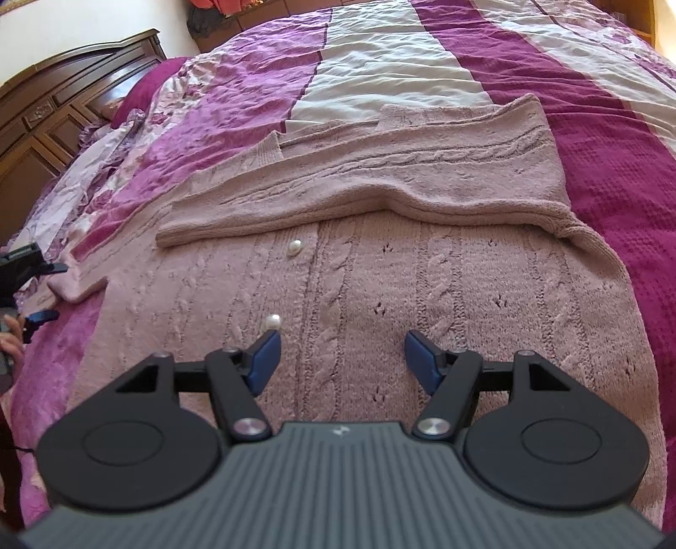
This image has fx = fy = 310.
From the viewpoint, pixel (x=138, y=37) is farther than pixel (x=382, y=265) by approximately 1.060 m.
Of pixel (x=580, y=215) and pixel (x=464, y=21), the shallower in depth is pixel (x=580, y=215).
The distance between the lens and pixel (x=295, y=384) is 0.164 m.
